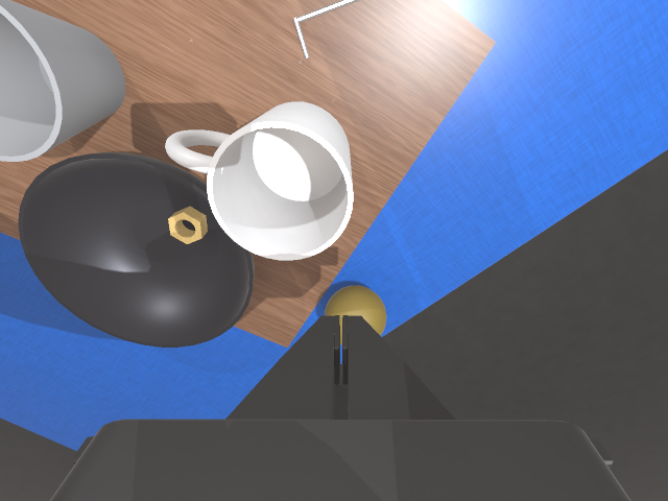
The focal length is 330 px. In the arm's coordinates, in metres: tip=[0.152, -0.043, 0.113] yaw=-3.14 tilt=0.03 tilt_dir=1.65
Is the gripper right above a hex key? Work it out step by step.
Hex key: pixel (313, 15)
Where the gripper would land: (342, 182)
Offset right in the image ≈ -0.018 m
Offset up in the image ≈ 0.112 m
Image right, in the arm's axes = (cos(yaw), sin(yaw)) = (cos(-3.14), sin(-3.14)) = (-1.000, -0.002)
Image up, in the arm's axes = (-sin(yaw), cos(yaw)) = (0.002, -1.000)
Move = offset right * image right + offset up * image up = -0.018 * (-1.000, -0.002) + 0.112 * (0.002, -1.000) = (0.018, -0.112) m
New position = tip + move = (0.152, -0.043) + (0.018, -0.112) = (0.170, -0.155) m
Distance to move = sqrt(0.018^2 + (-0.112)^2) = 0.113 m
Lined up (within 0.02 m)? 0.113 >= 0.02, so no
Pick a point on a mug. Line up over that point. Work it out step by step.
Mug: pixel (276, 180)
Where the gripper would land: (342, 182)
Offset right in the image ≈ -0.053 m
Offset up in the image ≈ 0.003 m
Image right, in the arm's axes = (cos(yaw), sin(yaw)) = (cos(-3.14), sin(-3.14)) = (-1.000, -0.002)
Image up, in the arm's axes = (-sin(yaw), cos(yaw)) = (0.002, -1.000)
Move = offset right * image right + offset up * image up = -0.053 * (-1.000, -0.002) + 0.003 * (0.002, -1.000) = (0.053, -0.003) m
New position = tip + move = (0.152, -0.043) + (0.053, -0.003) = (0.205, -0.046) m
Distance to move = sqrt(0.053^2 + (-0.003)^2) = 0.053 m
Lined up before moving (within 0.02 m)? 0.053 >= 0.02, so no
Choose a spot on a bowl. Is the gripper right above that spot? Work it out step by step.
Bowl: pixel (132, 251)
Where the gripper would land: (342, 182)
Offset right in the image ≈ -0.188 m
Offset up in the image ≈ -0.062 m
Image right, in the arm's axes = (cos(yaw), sin(yaw)) = (cos(-3.14), sin(-3.14)) = (-1.000, -0.002)
Image up, in the arm's axes = (-sin(yaw), cos(yaw)) = (0.002, -1.000)
Move = offset right * image right + offset up * image up = -0.188 * (-1.000, -0.002) + (-0.062) * (0.002, -1.000) = (0.188, 0.062) m
New position = tip + move = (0.152, -0.043) + (0.188, 0.062) = (0.340, 0.019) m
Distance to move = sqrt(0.188^2 + 0.062^2) = 0.198 m
Lined up (within 0.02 m)? 0.198 >= 0.02, so no
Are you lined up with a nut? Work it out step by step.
Nut: pixel (185, 232)
Where the gripper would land: (342, 182)
Offset right in the image ≈ -0.133 m
Offset up in the image ≈ -0.040 m
Image right, in the arm's axes = (cos(yaw), sin(yaw)) = (cos(-3.14), sin(-3.14)) = (-1.000, -0.002)
Image up, in the arm's axes = (-sin(yaw), cos(yaw)) = (0.002, -1.000)
Move = offset right * image right + offset up * image up = -0.133 * (-1.000, -0.002) + (-0.040) * (0.002, -1.000) = (0.133, 0.040) m
New position = tip + move = (0.152, -0.043) + (0.133, 0.040) = (0.285, -0.003) m
Distance to move = sqrt(0.133^2 + 0.040^2) = 0.139 m
Lined up (within 0.02 m)? 0.139 >= 0.02, so no
